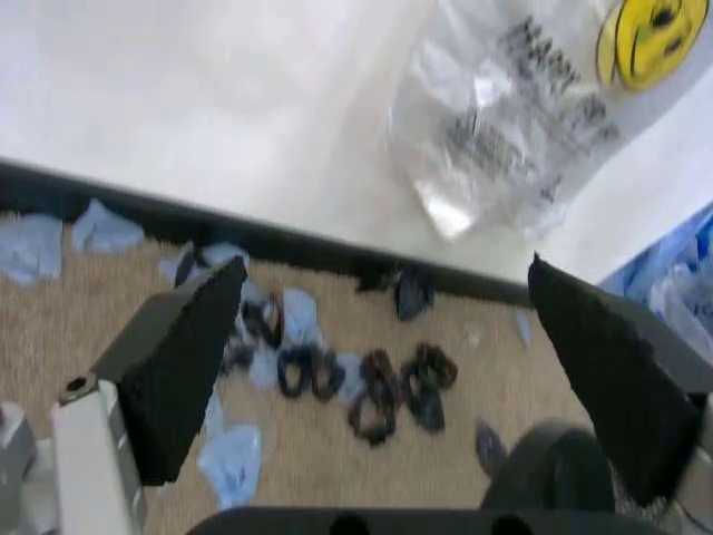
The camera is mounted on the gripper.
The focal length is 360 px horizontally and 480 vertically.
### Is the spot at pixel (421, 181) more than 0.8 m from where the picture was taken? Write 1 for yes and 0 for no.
0

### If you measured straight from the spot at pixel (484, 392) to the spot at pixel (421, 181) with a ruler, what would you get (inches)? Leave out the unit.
14.2

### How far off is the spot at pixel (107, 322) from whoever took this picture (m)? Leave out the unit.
0.347

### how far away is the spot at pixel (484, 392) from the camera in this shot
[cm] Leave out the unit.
58.7

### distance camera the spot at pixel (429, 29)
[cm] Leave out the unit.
26.2

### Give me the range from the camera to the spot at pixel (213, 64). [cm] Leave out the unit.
29.1

